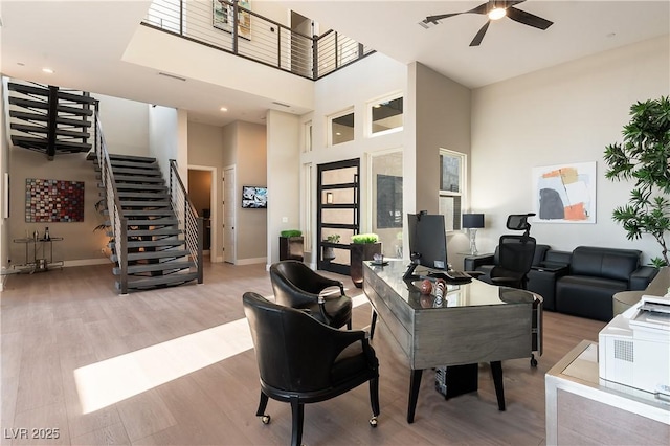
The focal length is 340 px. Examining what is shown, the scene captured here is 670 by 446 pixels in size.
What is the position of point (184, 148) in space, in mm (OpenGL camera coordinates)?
(-3460, 1724, -7812)

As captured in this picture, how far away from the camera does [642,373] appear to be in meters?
1.22

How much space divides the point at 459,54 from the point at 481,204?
2657 mm

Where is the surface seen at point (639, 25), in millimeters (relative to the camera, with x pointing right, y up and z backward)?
(3775, 2449, -4211)

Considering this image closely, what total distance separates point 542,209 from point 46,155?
35.3ft

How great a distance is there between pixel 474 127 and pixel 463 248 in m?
2.29

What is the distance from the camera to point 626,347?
4.09 ft

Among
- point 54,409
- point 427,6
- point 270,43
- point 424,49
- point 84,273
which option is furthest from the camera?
point 270,43

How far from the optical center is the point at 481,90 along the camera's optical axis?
628 cm

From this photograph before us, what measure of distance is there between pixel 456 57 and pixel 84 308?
21.2ft

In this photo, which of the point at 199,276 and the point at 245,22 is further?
the point at 245,22

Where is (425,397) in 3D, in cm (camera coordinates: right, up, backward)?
(67, -128, -249)

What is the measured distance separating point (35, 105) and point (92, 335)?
19.6ft

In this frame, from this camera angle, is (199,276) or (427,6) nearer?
(427,6)

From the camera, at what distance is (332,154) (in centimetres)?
738

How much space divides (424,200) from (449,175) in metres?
1.07

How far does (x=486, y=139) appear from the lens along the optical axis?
622cm

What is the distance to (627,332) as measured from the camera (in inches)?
50.0

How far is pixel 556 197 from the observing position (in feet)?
17.6

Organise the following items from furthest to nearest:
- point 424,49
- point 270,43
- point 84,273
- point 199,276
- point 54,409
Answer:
point 270,43 > point 84,273 > point 199,276 > point 424,49 > point 54,409

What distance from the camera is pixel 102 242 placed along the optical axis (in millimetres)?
8977

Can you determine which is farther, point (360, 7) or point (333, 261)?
point (333, 261)

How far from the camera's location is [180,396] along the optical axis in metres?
2.53
